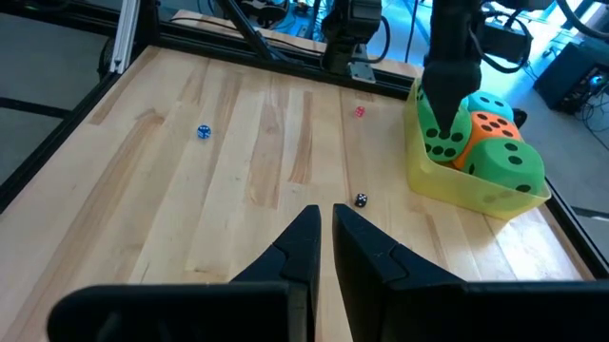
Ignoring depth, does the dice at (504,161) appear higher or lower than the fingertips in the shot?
Higher.
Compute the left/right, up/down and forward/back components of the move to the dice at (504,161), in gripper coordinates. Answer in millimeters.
Right 267 mm, down 82 mm, forward 305 mm.
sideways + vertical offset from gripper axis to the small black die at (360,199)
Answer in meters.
Right 0.066 m, down 0.128 m.
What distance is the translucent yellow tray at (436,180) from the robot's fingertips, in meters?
0.387 m.
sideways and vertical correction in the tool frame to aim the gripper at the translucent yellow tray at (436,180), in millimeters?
Right 183 mm, down 118 mm.
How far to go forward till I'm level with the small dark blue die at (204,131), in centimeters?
33.7 cm.
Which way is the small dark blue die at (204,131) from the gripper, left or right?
Left.
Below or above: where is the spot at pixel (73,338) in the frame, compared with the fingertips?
Below.
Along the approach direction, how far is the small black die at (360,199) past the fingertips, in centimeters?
28.1 cm.
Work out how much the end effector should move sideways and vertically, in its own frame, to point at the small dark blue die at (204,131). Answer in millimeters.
Left 151 mm, down 49 mm.
